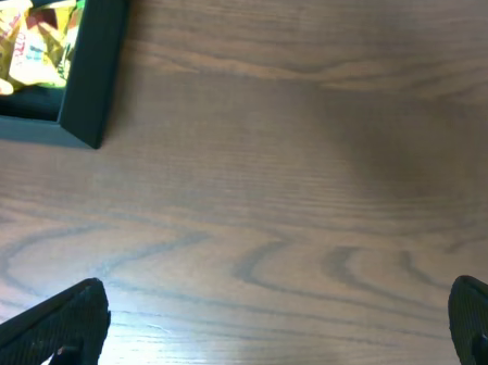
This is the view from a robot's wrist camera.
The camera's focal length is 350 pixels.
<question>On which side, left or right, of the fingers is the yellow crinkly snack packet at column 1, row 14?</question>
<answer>Left.</answer>
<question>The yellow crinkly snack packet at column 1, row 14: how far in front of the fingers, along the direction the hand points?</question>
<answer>~308 mm.</answer>
